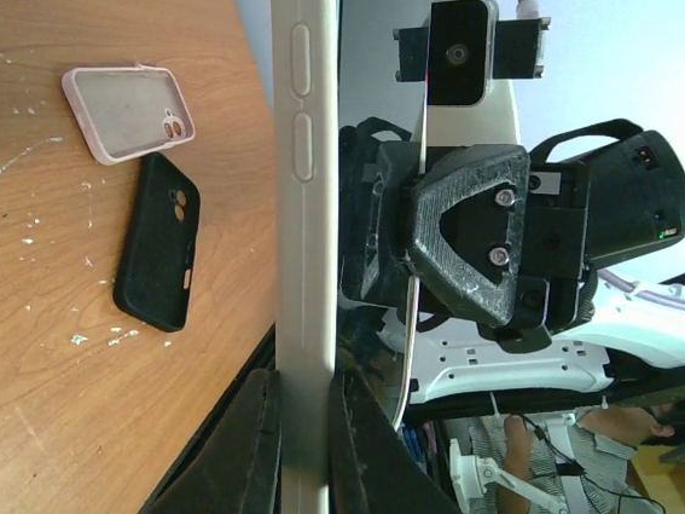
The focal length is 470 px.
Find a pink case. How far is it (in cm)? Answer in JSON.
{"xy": [129, 109], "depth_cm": 41.1}
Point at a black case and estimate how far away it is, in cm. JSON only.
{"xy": [154, 277], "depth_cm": 38.8}
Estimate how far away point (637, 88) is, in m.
0.638
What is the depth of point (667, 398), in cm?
42.8
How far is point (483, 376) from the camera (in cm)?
47.3
